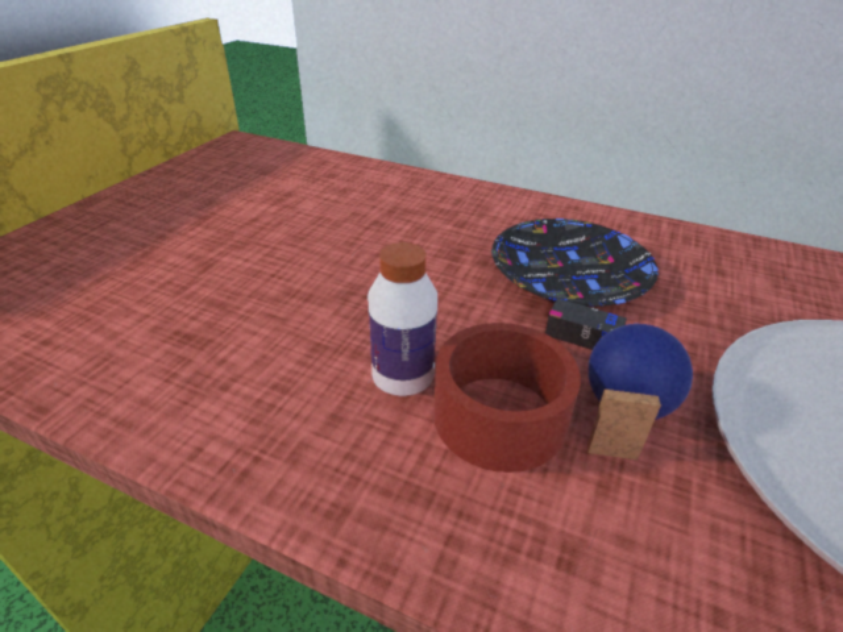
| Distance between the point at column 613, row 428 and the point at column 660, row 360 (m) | 0.052 |
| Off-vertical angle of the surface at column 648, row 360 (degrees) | 55 |
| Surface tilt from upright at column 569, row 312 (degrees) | 89 |
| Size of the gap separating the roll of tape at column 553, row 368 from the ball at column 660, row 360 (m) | 0.015 |
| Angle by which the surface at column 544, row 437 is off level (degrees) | 90 |
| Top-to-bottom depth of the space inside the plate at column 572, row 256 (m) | 0.016 |
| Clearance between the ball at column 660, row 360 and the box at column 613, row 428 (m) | 0.008 |
